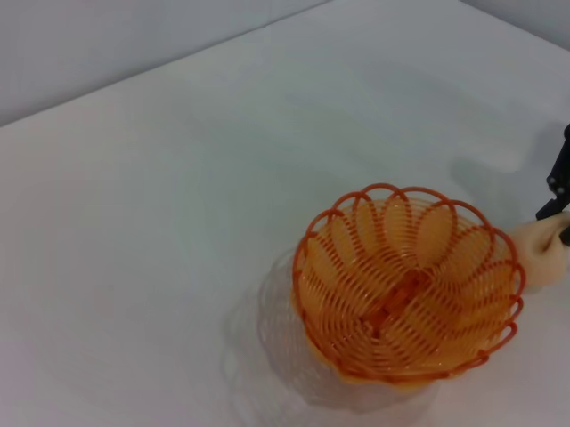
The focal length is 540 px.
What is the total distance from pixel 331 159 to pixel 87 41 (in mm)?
248

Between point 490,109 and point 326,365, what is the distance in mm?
344

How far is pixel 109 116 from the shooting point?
513mm

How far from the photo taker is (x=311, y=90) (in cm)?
57.2

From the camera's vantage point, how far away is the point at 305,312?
35.5cm

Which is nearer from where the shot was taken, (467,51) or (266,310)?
(266,310)

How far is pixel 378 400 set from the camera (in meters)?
0.351

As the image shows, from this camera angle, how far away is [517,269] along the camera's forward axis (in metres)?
0.379

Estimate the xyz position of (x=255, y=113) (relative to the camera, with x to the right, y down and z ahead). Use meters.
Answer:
(-0.024, -0.102, 0.540)

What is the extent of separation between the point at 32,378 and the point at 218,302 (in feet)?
0.415

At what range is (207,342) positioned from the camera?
368 millimetres

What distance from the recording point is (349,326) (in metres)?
0.362

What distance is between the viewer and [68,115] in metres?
0.507

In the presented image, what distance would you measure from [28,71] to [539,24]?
0.602m

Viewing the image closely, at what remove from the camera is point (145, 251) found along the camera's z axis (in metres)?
0.414

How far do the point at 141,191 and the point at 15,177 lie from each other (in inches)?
3.94

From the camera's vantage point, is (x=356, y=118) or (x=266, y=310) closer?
(x=266, y=310)

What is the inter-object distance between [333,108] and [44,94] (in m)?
0.275

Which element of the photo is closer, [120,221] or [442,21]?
[120,221]

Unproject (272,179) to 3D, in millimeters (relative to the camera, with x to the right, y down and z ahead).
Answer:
(-6, -33, 481)

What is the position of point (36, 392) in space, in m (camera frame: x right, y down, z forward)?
(-0.145, 0.106, 0.329)
